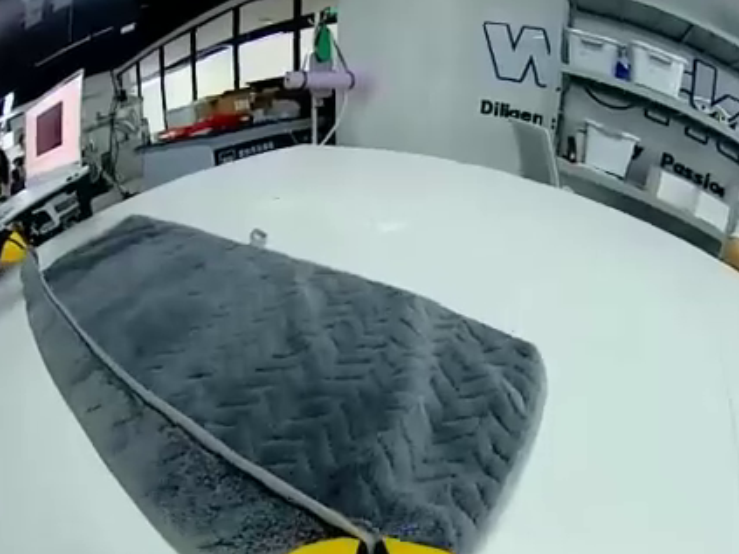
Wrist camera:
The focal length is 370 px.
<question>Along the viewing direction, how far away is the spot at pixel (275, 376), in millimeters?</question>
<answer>approx. 235 mm</answer>
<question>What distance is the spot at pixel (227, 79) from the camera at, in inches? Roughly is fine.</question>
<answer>approx. 157 in</answer>
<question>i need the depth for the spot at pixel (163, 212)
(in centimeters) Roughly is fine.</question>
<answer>approx. 64 cm</answer>
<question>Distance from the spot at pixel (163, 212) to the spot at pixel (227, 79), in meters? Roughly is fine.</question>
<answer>approx. 4.37 m</answer>
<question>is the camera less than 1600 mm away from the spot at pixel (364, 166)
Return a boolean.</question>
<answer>true</answer>
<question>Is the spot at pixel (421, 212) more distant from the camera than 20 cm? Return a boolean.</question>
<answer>true</answer>
